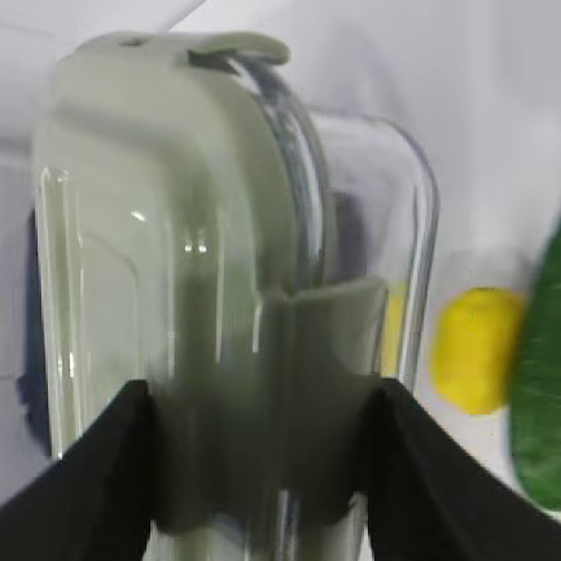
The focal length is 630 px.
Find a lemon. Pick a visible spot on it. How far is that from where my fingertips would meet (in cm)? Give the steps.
Where the fingertips would meet: at (259, 420), depth ~ 12.1 cm
Lemon: at (472, 362), depth ~ 31.7 cm
Ahead = object depth - fingertip depth = 31.7 - 12.1 = 19.6 cm
Right of the fingertips ~ 10.4 cm
Down from the fingertips ~ 1.2 cm
Straight-line distance = sqrt(ahead**2 + right**2 + down**2) = sqrt(19.6**2 + 10.4**2 + 1.2**2) = 22.2 cm
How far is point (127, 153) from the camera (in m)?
0.101
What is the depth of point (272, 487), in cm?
9.0
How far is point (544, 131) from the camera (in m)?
0.335
